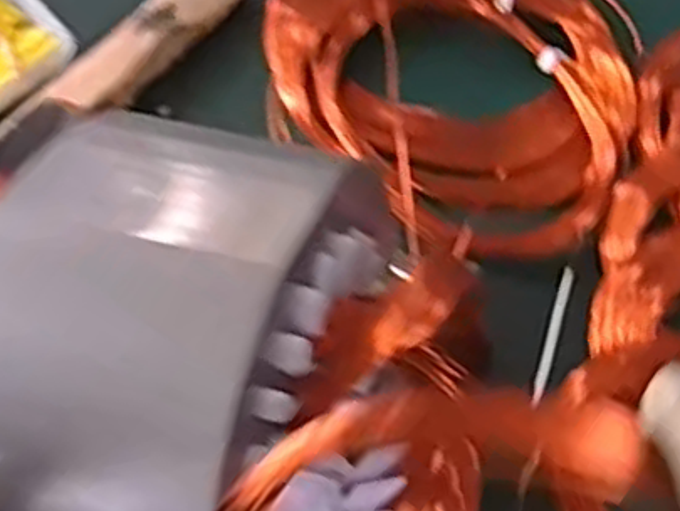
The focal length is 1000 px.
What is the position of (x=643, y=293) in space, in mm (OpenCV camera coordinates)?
(125, 15, 399)

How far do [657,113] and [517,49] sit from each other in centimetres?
7.8

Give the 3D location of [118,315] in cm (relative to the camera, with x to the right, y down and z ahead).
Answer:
(-5.1, 1.4, 24.2)

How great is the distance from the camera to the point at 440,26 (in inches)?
19.67

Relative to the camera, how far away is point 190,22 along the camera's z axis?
50.6cm

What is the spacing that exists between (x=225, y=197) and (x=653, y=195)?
0.234 metres

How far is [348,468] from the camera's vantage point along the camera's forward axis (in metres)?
0.322

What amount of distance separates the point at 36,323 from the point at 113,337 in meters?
0.017

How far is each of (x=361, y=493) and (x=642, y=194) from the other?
0.616 ft

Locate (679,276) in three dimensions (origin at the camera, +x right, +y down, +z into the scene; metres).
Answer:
(0.139, 0.008, 0.398)

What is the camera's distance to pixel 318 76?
0.484 meters

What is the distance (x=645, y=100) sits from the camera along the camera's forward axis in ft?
1.495

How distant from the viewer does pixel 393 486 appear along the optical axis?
325 millimetres

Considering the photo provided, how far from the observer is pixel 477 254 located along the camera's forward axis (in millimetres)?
418

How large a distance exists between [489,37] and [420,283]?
267 mm

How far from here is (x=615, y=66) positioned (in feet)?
1.451

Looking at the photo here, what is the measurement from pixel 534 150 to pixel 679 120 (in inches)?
2.62

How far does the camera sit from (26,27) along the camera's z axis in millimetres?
529
